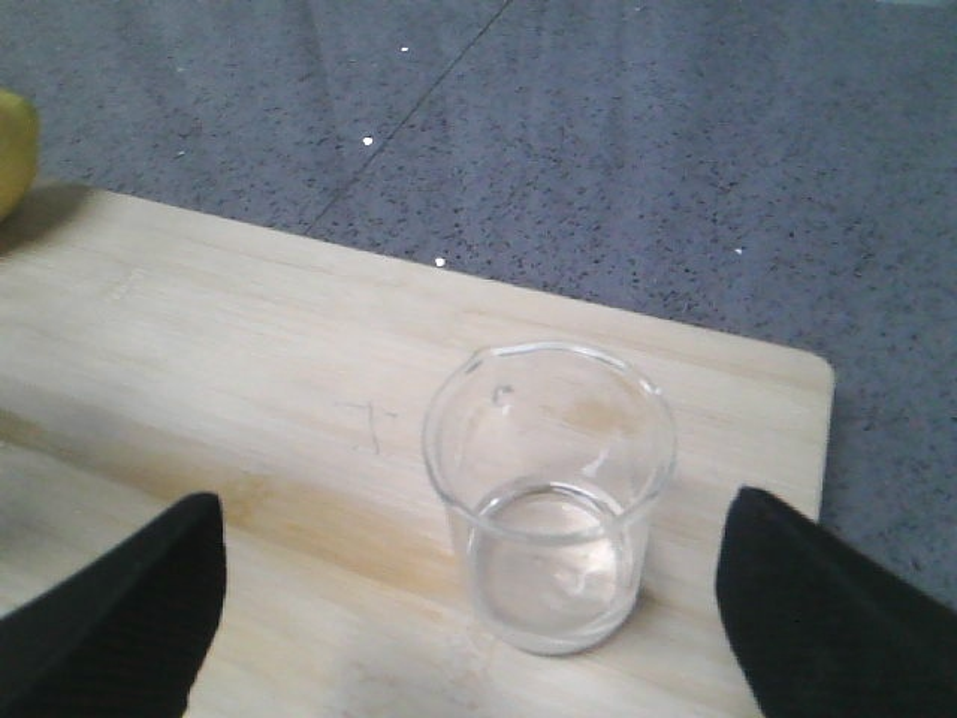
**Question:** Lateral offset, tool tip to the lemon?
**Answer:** left by 17.2 cm

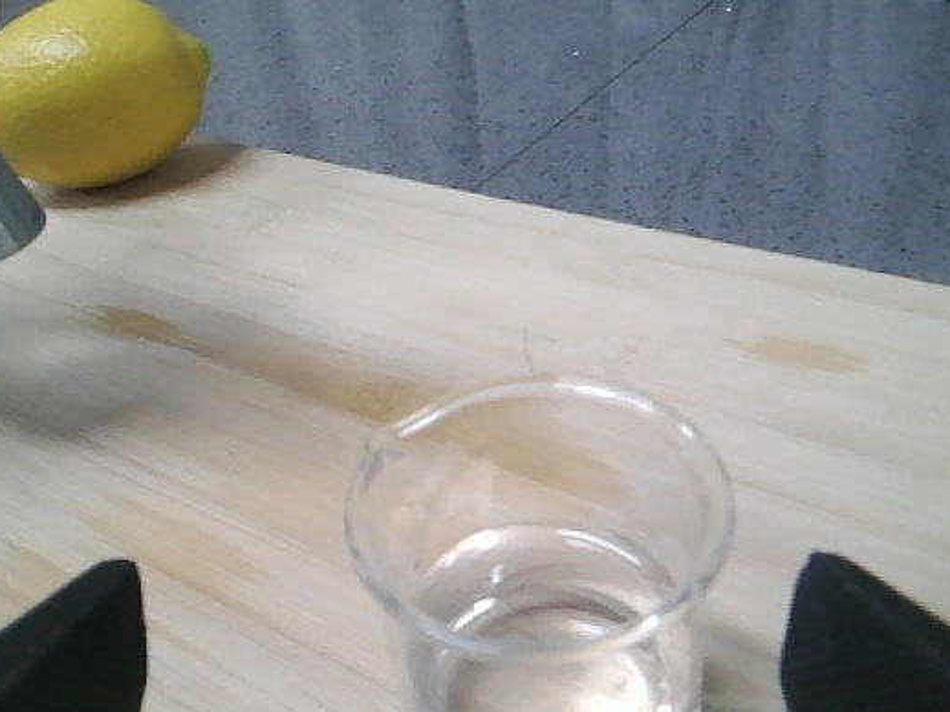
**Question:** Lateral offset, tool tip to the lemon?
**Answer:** left by 13.3 cm

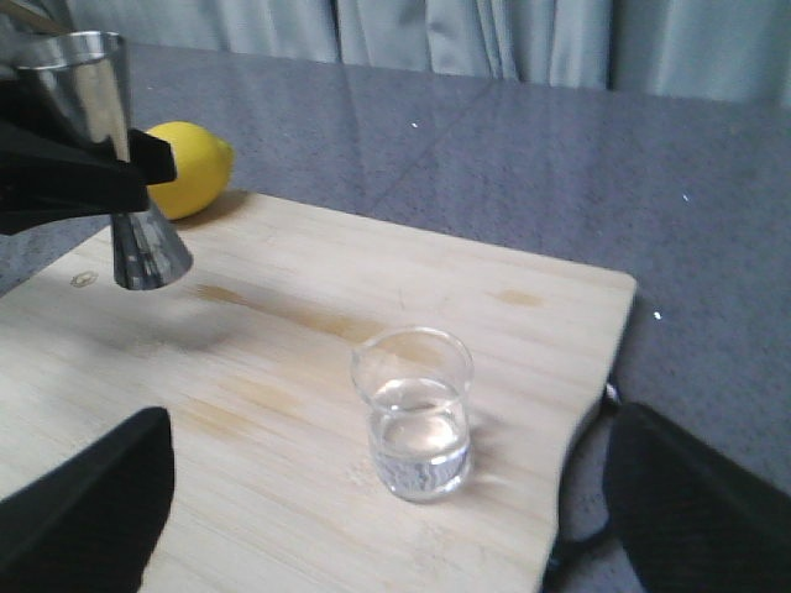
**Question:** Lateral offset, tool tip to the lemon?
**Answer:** left by 13.7 cm

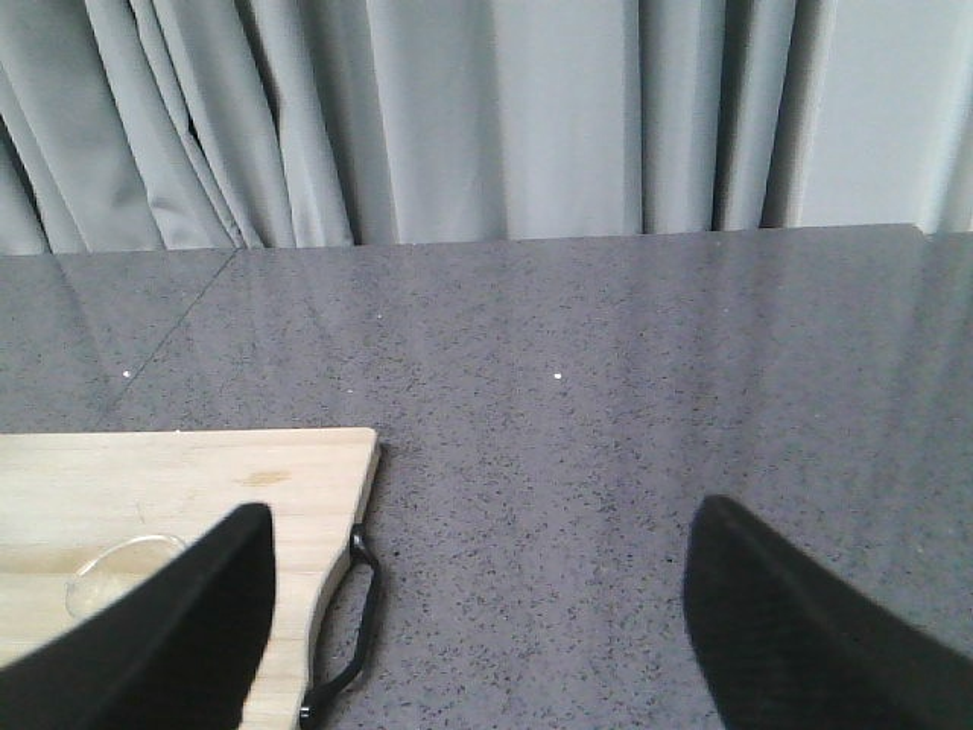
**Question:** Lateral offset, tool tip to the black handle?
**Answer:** left by 7.4 cm

